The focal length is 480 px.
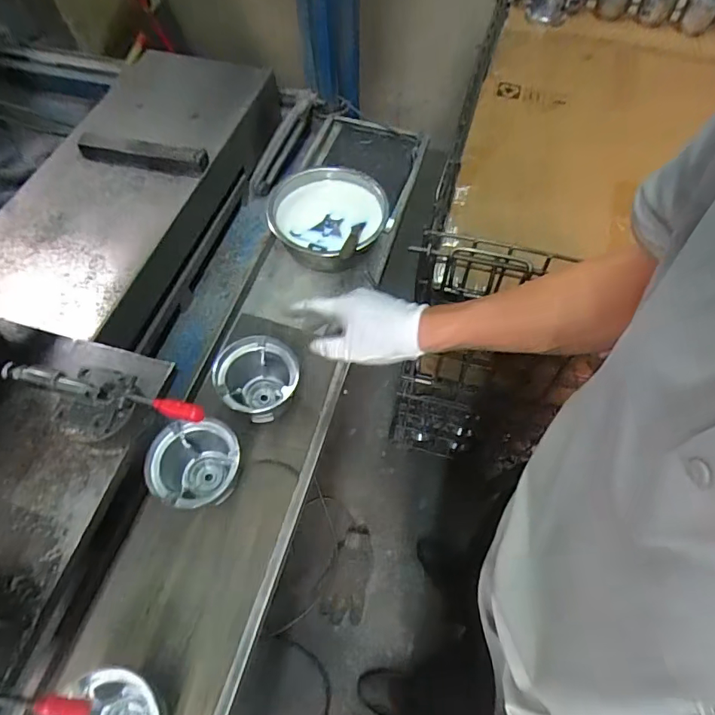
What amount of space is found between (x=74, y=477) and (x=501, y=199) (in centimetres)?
79.6

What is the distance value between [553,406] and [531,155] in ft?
1.54

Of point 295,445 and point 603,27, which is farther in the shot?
point 603,27

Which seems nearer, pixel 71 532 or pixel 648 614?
pixel 648 614

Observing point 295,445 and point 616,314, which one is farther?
point 295,445

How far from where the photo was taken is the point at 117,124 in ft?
2.67

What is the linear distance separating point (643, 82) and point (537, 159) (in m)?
0.32

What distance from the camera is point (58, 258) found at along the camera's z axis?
62.0 cm

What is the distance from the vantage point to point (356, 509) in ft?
4.29

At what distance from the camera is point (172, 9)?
1.81 meters

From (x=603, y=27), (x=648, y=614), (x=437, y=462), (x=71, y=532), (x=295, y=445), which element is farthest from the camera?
(x=437, y=462)

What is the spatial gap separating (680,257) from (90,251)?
64.7 centimetres

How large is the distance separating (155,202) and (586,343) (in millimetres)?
580

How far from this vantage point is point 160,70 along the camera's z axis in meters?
0.75

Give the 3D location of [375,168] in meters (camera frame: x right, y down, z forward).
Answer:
(0.031, -0.320, 0.808)

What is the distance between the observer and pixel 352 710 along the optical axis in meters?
1.09

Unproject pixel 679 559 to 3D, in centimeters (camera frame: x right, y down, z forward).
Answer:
(13.3, 8.3, 20.1)

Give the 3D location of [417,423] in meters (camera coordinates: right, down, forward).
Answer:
(0.151, 0.168, 1.219)

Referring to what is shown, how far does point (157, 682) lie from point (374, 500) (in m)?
0.90

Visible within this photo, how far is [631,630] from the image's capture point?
21.8 centimetres

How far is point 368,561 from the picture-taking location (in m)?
1.24

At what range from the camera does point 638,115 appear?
948 millimetres

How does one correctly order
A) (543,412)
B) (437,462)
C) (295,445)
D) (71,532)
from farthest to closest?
(437,462) → (543,412) → (295,445) → (71,532)
